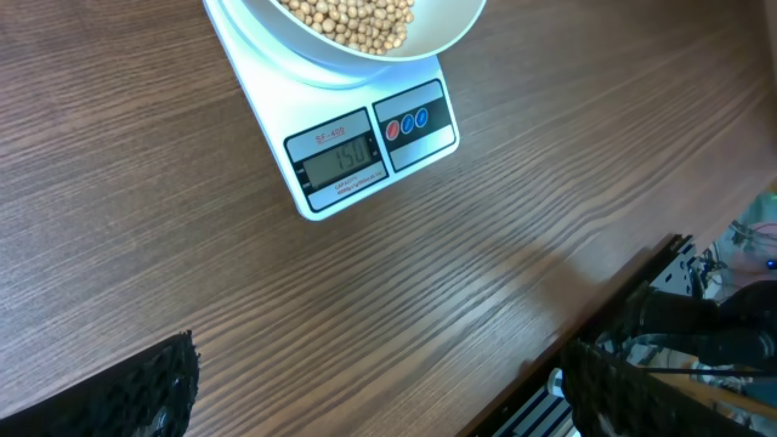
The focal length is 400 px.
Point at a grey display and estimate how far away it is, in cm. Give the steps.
Pixel: (333, 164)
Edges: (308, 176), (366, 148)
Apparent size = √((366 − 308)² + (176 − 148)²) = 64 px
Physical size ≈ 4.8 cm
Depth = focal length × physical size / apparent size = 400 × 4.8 / 64 = 30.0 cm
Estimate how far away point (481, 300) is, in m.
0.371
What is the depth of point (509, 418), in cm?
37.5
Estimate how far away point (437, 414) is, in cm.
35.0
